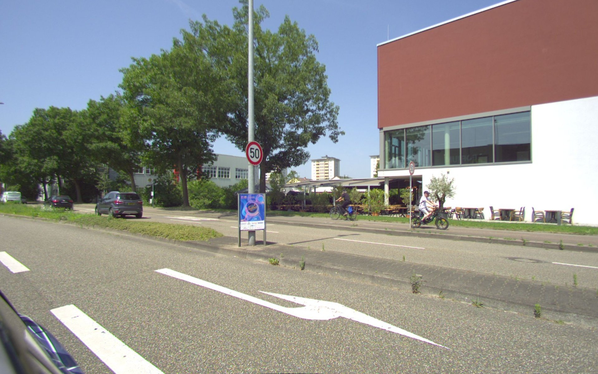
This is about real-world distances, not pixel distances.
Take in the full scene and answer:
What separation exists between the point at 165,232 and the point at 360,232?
880 centimetres

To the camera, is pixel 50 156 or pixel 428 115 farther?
pixel 50 156

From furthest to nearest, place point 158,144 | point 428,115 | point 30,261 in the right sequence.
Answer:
point 158,144
point 428,115
point 30,261

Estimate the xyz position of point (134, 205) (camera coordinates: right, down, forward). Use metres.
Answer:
(-9.12, 1.08, 17.70)

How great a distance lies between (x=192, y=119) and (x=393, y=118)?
52.1 feet

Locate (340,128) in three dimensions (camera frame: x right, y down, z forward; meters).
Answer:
(3.41, -4.11, 23.07)

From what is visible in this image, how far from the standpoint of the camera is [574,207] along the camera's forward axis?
721 inches

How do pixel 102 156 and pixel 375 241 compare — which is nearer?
pixel 375 241

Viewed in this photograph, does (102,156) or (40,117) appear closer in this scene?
(102,156)

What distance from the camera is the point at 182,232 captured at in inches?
352

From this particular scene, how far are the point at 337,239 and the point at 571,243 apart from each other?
7.51 meters

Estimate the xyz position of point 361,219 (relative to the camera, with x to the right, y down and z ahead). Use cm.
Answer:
(372, 183, 1728)

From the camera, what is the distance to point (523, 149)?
116 feet

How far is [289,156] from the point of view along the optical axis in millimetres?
24309

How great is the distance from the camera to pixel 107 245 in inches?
350

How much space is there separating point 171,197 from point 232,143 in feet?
66.6

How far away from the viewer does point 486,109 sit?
70.2 feet

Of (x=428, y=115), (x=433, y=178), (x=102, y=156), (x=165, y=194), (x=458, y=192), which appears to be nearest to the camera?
(x=433, y=178)

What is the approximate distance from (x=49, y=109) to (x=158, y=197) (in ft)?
92.7

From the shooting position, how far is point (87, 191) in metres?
58.5

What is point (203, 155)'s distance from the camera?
32433 millimetres

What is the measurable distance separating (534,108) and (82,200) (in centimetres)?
6805

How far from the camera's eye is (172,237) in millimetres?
8863
